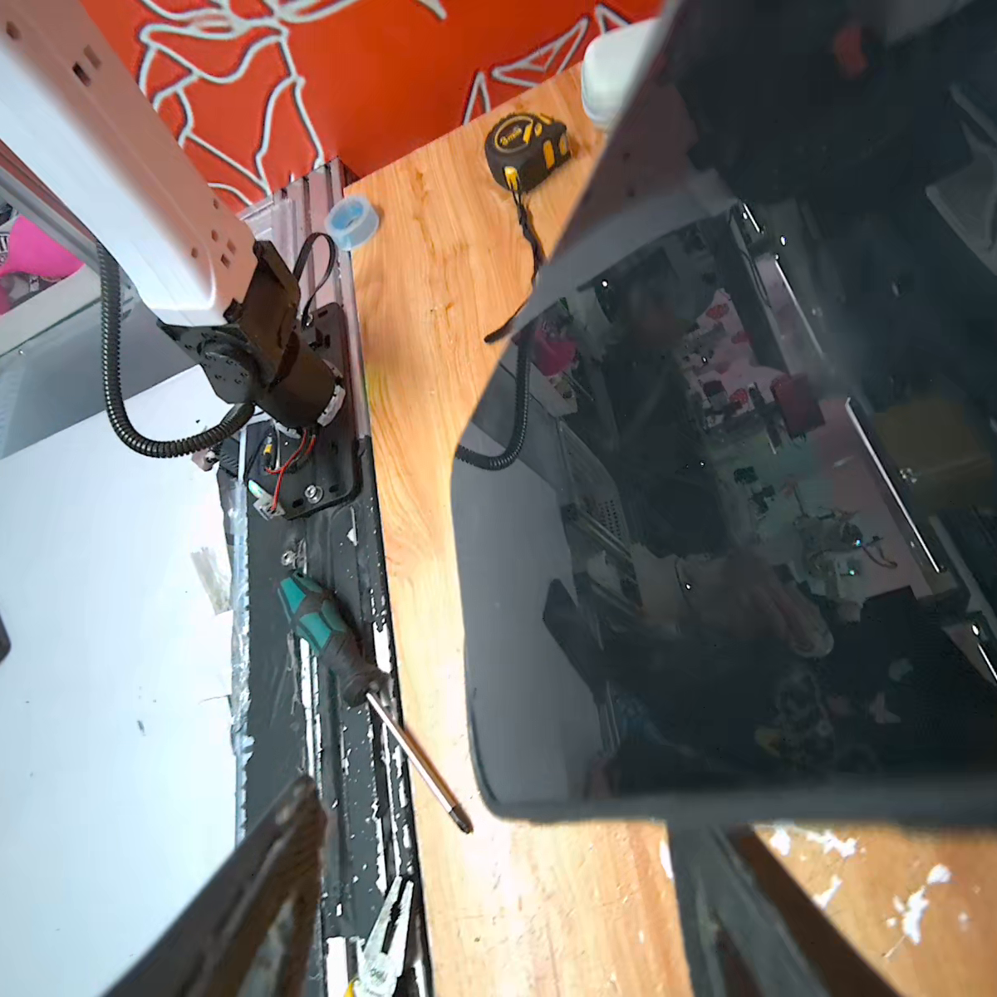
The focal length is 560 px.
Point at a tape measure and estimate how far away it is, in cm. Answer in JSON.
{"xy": [528, 143], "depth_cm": 48.8}
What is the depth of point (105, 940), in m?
0.376
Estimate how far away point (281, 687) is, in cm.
40.2
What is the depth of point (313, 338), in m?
0.517
